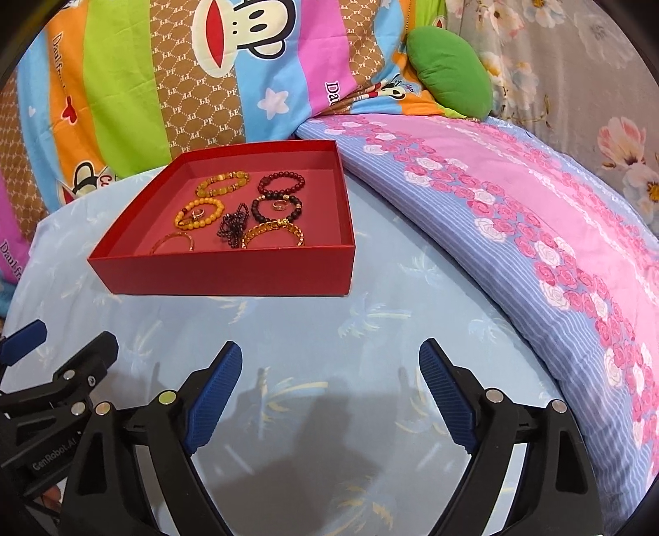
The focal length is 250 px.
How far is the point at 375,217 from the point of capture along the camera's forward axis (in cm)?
27.4

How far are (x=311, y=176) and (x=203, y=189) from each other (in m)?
0.157

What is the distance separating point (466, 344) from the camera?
0.169m

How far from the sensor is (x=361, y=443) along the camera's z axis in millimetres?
126

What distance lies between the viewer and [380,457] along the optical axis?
0.119 metres

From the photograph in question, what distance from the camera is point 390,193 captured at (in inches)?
10.67

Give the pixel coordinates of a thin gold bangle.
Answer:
(173,243)

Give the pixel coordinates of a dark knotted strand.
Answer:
[232,227]

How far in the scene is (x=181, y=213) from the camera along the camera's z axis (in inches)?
10.58

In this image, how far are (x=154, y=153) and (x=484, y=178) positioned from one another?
0.540 metres

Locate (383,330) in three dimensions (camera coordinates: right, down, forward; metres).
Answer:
(0.038, 0.039, 0.179)

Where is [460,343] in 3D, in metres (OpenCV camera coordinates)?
(0.097, 0.050, 0.170)

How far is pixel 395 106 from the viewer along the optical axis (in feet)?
1.627

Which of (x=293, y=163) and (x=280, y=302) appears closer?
(x=280, y=302)

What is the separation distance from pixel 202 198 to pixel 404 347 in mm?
307

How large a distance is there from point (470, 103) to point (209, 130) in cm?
70.6

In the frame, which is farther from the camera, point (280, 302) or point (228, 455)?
point (280, 302)

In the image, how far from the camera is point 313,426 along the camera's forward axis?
13.3 centimetres

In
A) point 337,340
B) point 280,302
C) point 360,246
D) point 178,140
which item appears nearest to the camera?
point 337,340

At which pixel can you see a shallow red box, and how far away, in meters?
(231, 272), 0.174 meters

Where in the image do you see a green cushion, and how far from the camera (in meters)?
[448, 78], 0.502 meters
